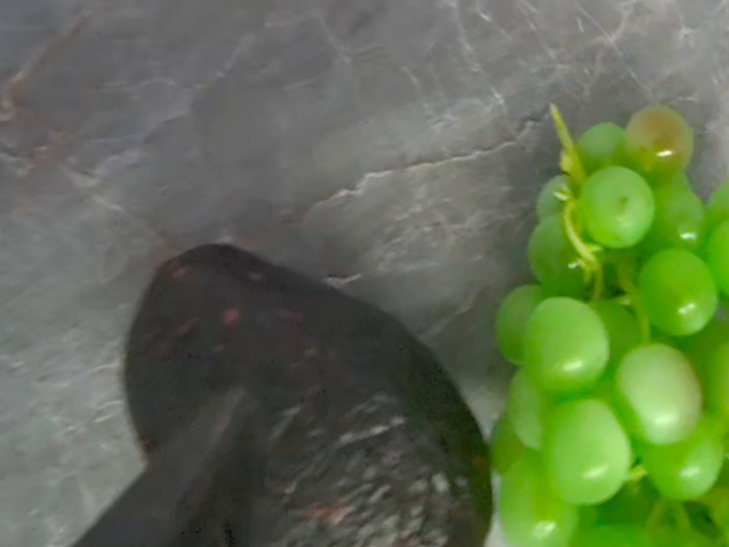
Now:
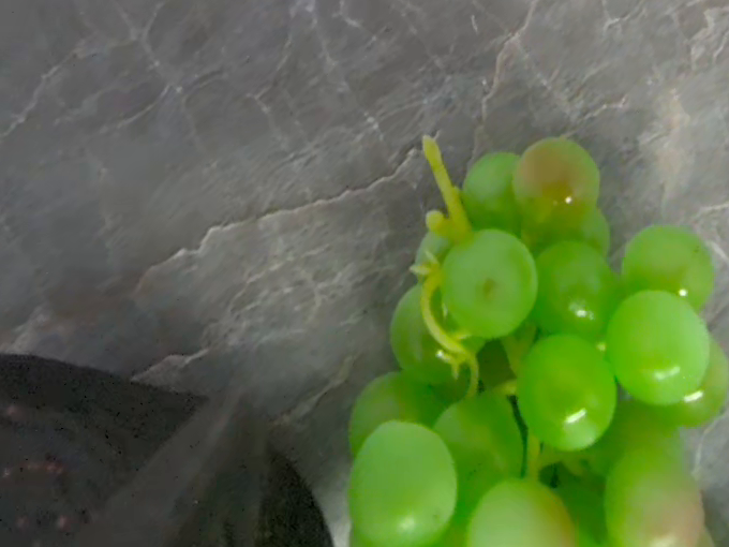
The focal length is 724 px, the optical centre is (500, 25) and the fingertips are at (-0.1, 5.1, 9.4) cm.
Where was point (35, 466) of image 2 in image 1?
[284, 313]
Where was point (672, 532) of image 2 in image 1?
out of view
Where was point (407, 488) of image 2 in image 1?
[574, 340]
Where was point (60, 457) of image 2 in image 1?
[299, 311]
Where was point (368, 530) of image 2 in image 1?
[541, 371]
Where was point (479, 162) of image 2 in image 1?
[589, 130]
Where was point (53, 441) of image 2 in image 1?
[291, 300]
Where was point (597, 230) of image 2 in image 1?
[685, 184]
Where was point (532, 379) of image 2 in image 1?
[647, 285]
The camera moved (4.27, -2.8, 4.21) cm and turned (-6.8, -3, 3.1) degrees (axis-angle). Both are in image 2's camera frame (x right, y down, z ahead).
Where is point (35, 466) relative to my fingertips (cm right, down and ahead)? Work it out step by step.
Same point in image 1: (284, 313)
Lens distortion: small
With the camera's turn undone = (284, 313) rotated by (6.8, 3, -3.1) degrees = (345, 224)
Shift in x = 345 - 35 = 310 px
Pixels from centre = 345 - 500 = -155 px
Depth = (focal length * move right - pixels from centre * move ahead) / shift = (724 * 4.27 - (-155) * 4.21) / 310 = (3091.48 - (-652.55)) / 310 = 3744.03 / 310 = 12.1 cm
Right of the camera: about -7.8 cm
Down from the camera: about 6.9 cm
Offset = (right, down, depth) - fingertips = (-7.8, 6.9, 12.1) - (-0.1, 5.1, 9.4) = (-7.7, 1.8, 2.7) cm
If I closed now, would that point be between the fingertips? no
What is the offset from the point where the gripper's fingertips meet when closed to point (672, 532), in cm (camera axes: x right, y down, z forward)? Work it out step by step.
Same point in image 1: out of view, so can't triangulate
Estimated depth: about 12.7 cm
Right of the camera: about 3.0 cm
Down from the camera: about 8.3 cm
Offset = (right, down, depth) - fingertips = (3.0, 8.3, 12.7) - (-0.1, 5.1, 9.4) = (3.1, 3.2, 3.3) cm
If I closed now, would that point be between the fingertips? no
